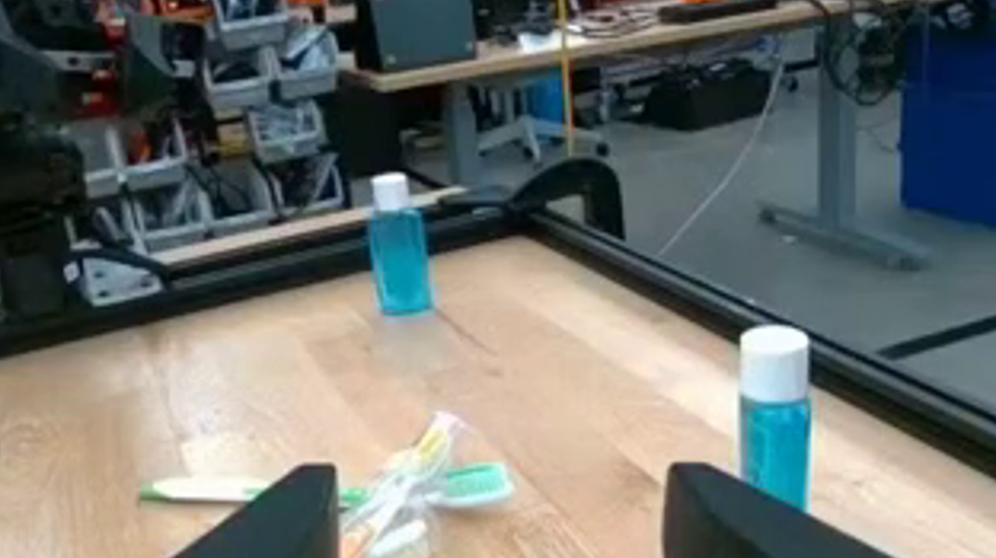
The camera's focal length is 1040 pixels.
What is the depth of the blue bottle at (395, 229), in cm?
68.3
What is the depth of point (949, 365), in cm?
233.0
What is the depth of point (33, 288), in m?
0.718
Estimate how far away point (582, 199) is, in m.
0.833
